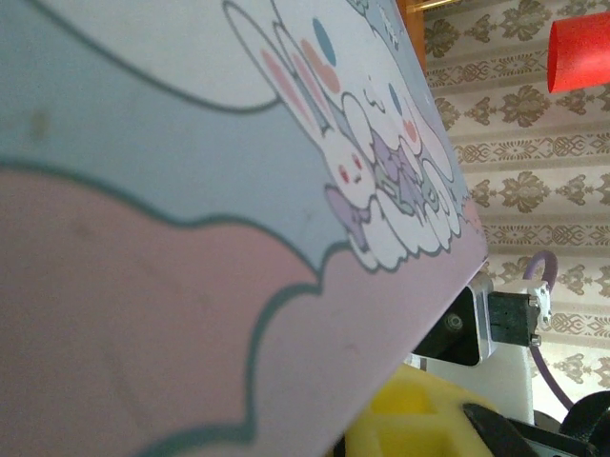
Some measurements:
Prompt: Estimate the distance between the camera and the spot at pixel (518, 141).
A) 60.6 centimeters
B) 131.1 centimeters
C) 89.1 centimeters
Response: A) 60.6 centimeters

Prompt: camera to the spot at pixel (427, 422) distance pls
A) 5.9 centimeters
B) 2.7 centimeters
Response: A) 5.9 centimeters

Prompt: distance the spot at pixel (518, 141) and the spot at pixel (570, 28)
A) 21.1 centimeters
B) 10.5 centimeters
C) 85.6 centimeters
D) 42.5 centimeters
Response: A) 21.1 centimeters

Prompt: Check which of the spot at pixel (457, 126) and the spot at pixel (587, 202) is farther from the camera.
A) the spot at pixel (457, 126)
B) the spot at pixel (587, 202)
Response: A) the spot at pixel (457, 126)

Prompt: Of the spot at pixel (570, 28) and the spot at pixel (540, 135), which is a longer way from the camera?
A) the spot at pixel (570, 28)
B) the spot at pixel (540, 135)
Response: B) the spot at pixel (540, 135)

Prompt: Tell me the distance between the camera and the spot at pixel (594, 346).
A) 29.4 centimeters
B) 56.4 centimeters
Response: B) 56.4 centimeters

